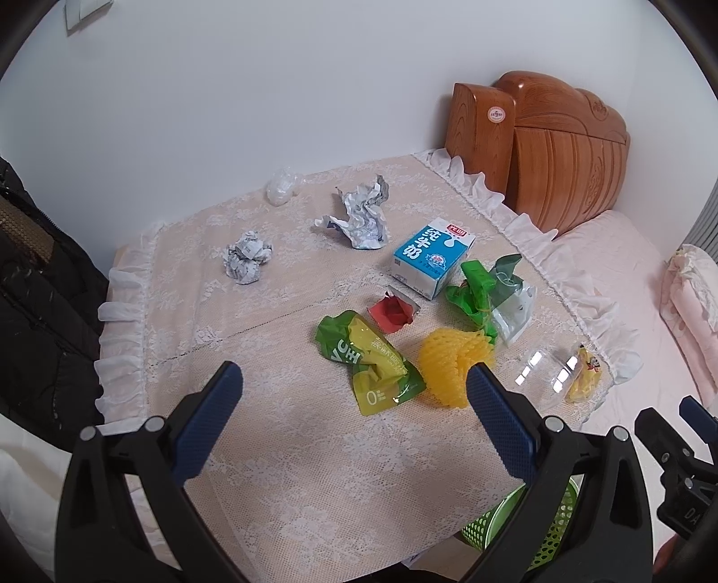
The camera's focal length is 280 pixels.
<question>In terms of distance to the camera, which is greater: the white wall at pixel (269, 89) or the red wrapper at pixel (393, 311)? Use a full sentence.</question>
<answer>Between the white wall at pixel (269, 89) and the red wrapper at pixel (393, 311), the more distant from the lens is the white wall.</answer>
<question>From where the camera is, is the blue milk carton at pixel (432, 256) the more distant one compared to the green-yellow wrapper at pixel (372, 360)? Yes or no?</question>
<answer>Yes.</answer>
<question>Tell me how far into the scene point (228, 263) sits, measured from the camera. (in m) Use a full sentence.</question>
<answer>The estimated depth of point (228, 263) from the camera is 0.34 metres.</answer>
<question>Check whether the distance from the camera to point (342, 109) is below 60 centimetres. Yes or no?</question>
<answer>Yes.</answer>
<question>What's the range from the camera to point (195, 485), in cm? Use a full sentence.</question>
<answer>The z-distance from the camera to point (195, 485) is 19 centimetres.</answer>
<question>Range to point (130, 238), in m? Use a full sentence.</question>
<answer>Point (130, 238) has a depth from the camera of 0.41 metres.</answer>
